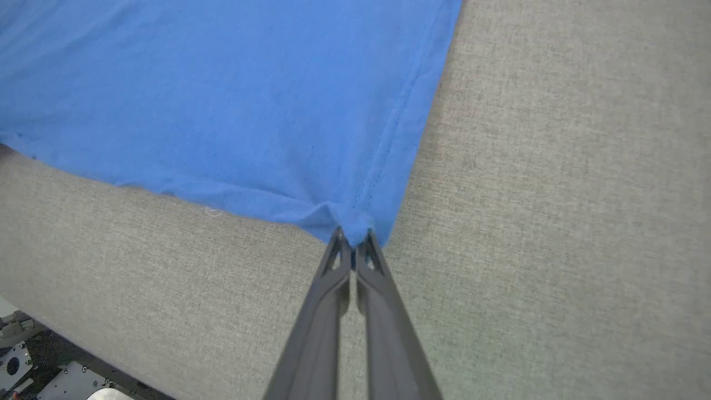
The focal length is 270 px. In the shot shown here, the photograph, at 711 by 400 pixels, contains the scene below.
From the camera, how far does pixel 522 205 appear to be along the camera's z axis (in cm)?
13.9

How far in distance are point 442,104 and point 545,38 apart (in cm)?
8.0

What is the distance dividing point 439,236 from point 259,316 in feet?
0.336

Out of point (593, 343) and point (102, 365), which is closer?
point (593, 343)

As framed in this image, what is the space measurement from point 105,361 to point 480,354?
20.6 centimetres

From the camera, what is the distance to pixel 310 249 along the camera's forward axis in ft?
0.482

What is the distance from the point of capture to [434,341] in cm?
12.9

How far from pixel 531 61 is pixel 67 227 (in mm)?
317

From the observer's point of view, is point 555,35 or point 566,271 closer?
point 566,271

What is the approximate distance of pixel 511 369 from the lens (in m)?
0.125

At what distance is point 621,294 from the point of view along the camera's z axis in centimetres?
12.5

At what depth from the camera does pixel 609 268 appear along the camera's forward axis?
128 millimetres

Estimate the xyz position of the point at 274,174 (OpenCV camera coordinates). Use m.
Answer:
(-0.046, -0.027, 0.153)

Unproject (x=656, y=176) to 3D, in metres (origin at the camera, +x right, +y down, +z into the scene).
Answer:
(0.155, -0.023, 0.134)

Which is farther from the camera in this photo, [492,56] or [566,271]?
[492,56]

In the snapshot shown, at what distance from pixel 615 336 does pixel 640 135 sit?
10.6 centimetres

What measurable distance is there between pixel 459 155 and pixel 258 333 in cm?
14.2

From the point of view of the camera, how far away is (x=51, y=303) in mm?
168

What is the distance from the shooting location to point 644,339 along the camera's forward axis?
11.9 cm

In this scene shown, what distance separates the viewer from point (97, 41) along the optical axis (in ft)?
0.648

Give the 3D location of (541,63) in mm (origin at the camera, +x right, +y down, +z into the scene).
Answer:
(109, -93, 157)
